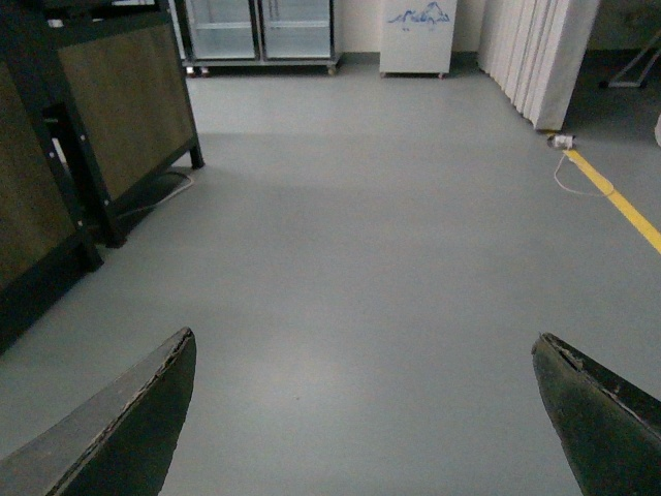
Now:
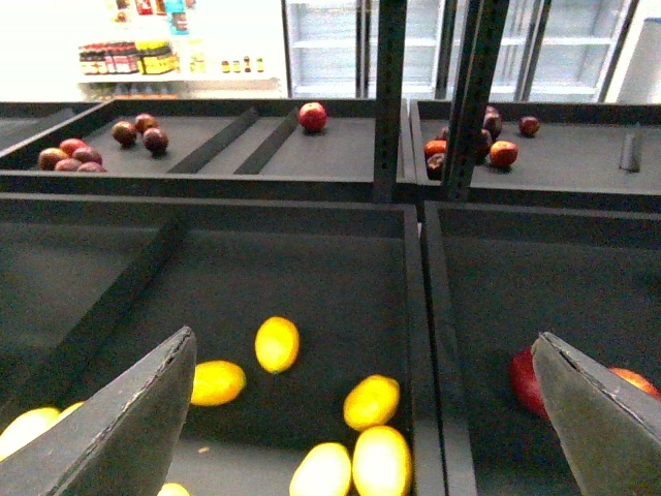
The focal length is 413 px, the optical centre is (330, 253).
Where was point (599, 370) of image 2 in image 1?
on the gripper
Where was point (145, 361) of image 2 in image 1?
on the gripper
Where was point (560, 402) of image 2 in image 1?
on the gripper
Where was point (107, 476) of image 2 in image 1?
on the gripper
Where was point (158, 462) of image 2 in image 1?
on the gripper
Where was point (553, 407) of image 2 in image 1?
on the gripper
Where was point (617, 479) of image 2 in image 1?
on the gripper
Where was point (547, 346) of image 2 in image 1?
on the gripper
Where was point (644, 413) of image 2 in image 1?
on the gripper
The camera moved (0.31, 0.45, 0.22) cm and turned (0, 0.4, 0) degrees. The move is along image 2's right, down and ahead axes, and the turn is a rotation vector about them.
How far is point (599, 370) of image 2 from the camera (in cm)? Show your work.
Same point in image 1: it moves with the camera, so can't triangulate
Estimated depth ≈ 8.3 cm
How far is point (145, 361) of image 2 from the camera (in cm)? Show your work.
Same point in image 1: it moves with the camera, so can't triangulate
Estimated depth ≈ 8.3 cm
